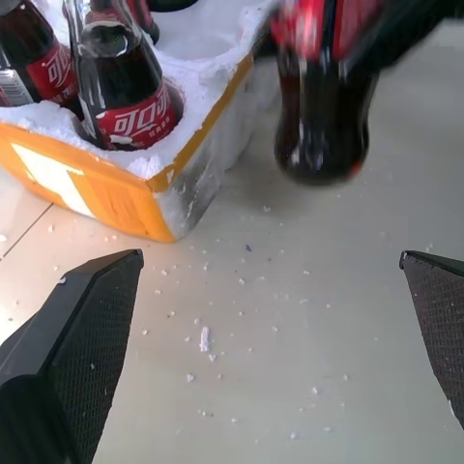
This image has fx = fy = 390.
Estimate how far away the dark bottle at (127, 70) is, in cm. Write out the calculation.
Real size ≈ 4.3 cm
Endpoints: (77, 78), (158, 66)
Apparent size = sqrt((158 - 77)^2 + (78 - 66)^2) = 82 px
Depth = focal length * real size / apparent size = 390 * 4.3 / 82 = 20.5 cm
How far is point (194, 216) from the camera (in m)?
0.286
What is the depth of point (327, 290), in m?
0.268
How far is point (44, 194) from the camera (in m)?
0.295
